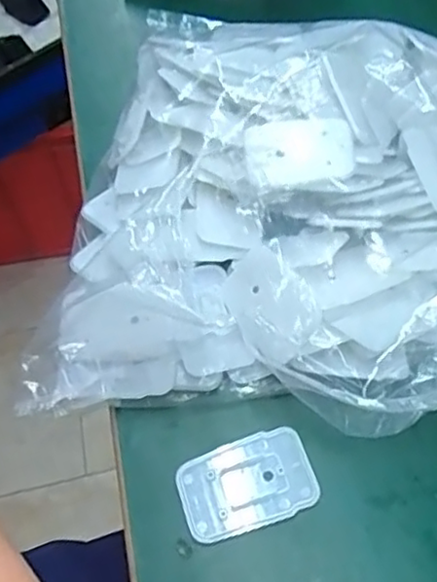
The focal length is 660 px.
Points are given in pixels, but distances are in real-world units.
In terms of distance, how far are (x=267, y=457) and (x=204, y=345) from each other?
0.07 meters

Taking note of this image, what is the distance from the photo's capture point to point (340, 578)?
0.33 m

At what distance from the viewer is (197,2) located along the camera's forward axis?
23.58 inches

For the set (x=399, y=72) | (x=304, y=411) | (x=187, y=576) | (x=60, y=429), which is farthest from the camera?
(x=60, y=429)

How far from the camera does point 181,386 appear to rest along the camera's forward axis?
38.1cm

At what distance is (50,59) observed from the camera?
880 millimetres

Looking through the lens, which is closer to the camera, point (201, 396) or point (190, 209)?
point (201, 396)

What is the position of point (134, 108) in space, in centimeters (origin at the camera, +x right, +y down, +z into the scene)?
(-5.9, -12.8, 45.7)

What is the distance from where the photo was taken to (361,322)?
0.37 meters

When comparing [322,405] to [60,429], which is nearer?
[322,405]

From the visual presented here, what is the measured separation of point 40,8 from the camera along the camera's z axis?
1023 millimetres

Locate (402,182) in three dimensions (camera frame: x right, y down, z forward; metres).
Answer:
(0.120, -0.071, 0.419)

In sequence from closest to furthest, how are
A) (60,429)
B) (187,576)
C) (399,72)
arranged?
(187,576)
(399,72)
(60,429)

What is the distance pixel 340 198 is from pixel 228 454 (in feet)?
0.55

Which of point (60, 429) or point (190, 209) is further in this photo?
point (60, 429)

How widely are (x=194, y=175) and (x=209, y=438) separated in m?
0.16

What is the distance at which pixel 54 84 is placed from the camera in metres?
0.90

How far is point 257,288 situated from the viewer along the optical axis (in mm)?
385

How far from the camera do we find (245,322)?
0.34 metres

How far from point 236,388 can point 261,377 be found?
1.6 cm

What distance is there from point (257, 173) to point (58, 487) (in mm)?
858

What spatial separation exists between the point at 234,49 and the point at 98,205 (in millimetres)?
149

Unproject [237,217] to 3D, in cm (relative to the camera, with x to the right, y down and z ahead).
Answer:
(1.2, -4.6, 41.0)
